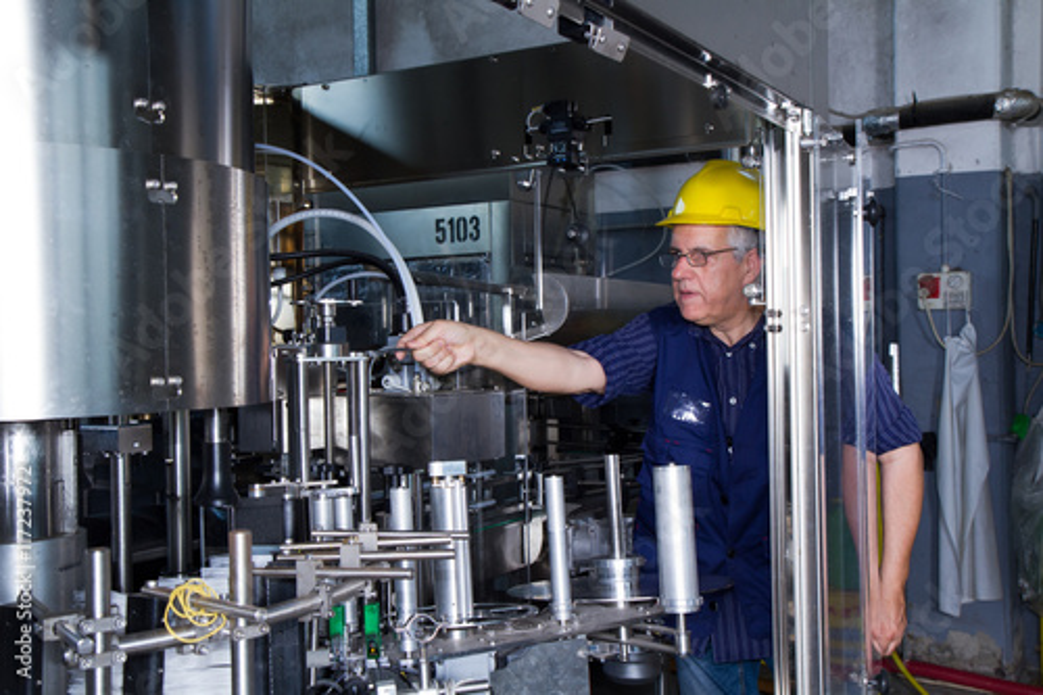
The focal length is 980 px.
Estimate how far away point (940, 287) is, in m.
3.416
